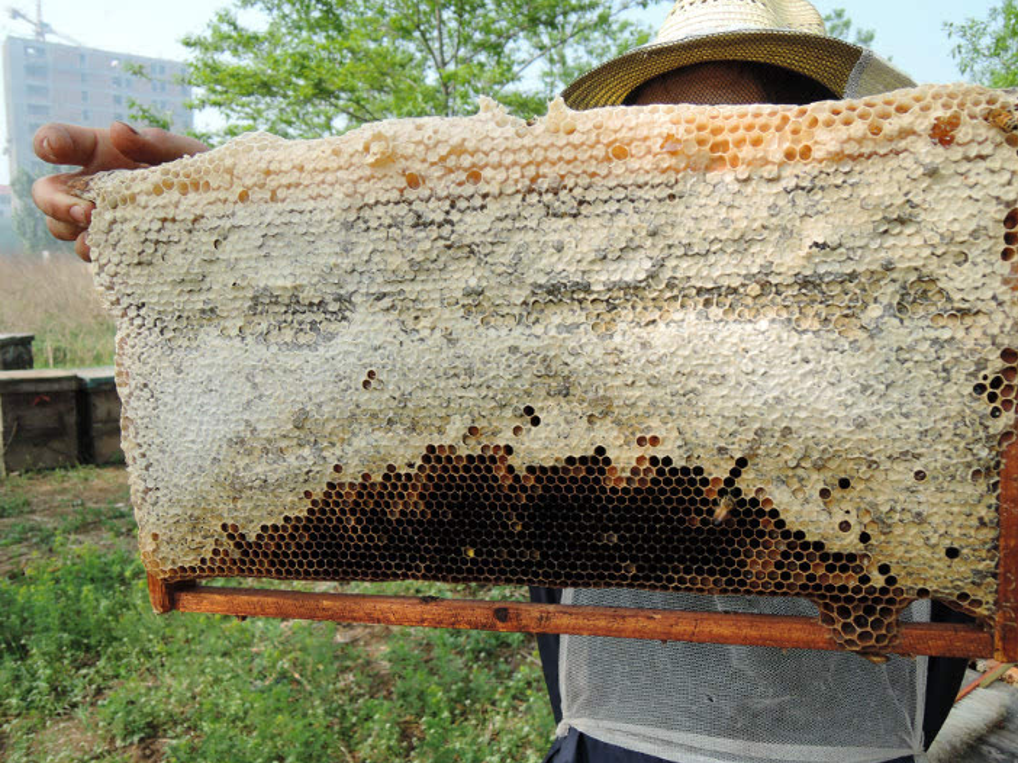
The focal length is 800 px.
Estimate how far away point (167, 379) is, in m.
0.67
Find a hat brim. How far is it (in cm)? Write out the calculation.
Location: (730, 48)
Endpoints: (564, 89), (904, 74)
Apparent span = √((904 − 564)² + (89 − 74)²) = 340 px
True span ≈ 33.8 cm
Depth = focal length × true span ÷ apparent span = 800 × 33.8 ÷ 340 = 79.5 cm
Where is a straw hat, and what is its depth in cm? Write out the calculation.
Location: (740, 35)
Endpoints: (563, 93), (902, 73)
Apparent span = √((902 − 563)² + (93 − 73)²) = 340 px
True span ≈ 34.1 cm
Depth = focal length × true span ÷ apparent span = 800 × 34.1 ÷ 340 = 80.2 cm
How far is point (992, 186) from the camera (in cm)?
54.1
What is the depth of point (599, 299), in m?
0.60
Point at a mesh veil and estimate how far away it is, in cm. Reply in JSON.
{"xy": [746, 682], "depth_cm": 74.5}
